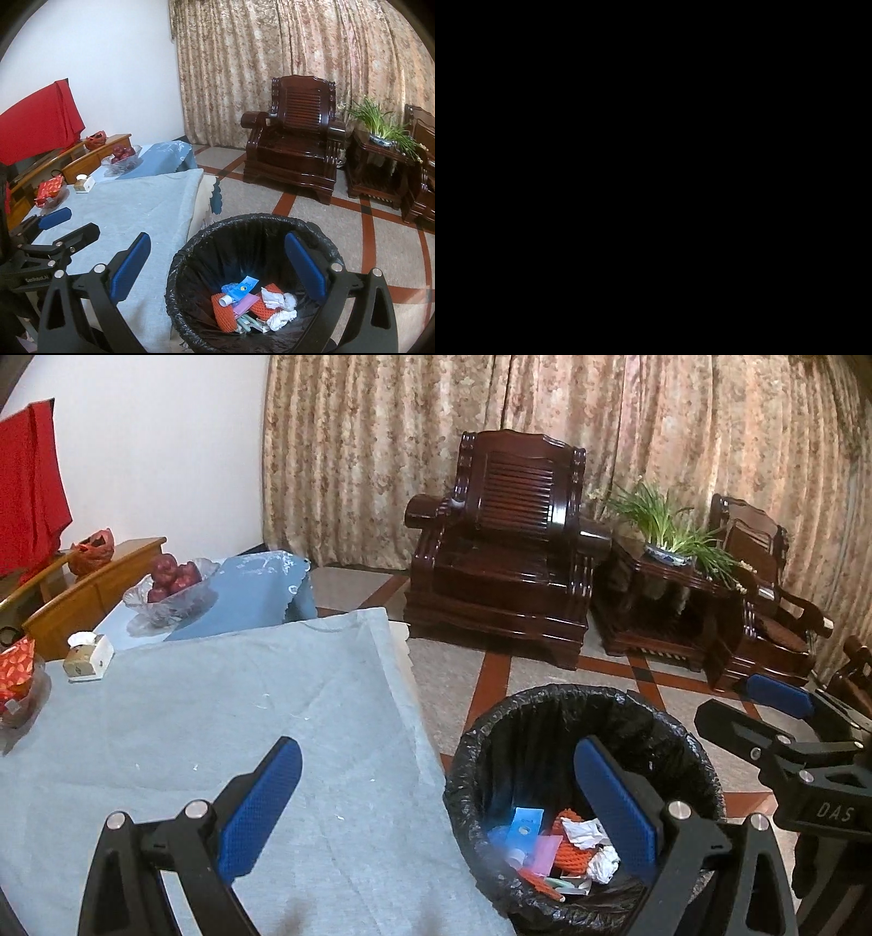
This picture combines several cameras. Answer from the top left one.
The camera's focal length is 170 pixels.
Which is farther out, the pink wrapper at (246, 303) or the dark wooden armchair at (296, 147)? The dark wooden armchair.
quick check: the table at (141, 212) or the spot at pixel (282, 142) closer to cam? The table at (141, 212).
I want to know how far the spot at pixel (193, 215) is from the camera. 0.473 m.
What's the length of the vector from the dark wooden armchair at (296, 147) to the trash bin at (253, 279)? 1.164 m.
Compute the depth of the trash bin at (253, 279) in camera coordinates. 0.439 m.
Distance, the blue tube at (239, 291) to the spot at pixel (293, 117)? 1.682 m.
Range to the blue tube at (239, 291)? 0.406 m.
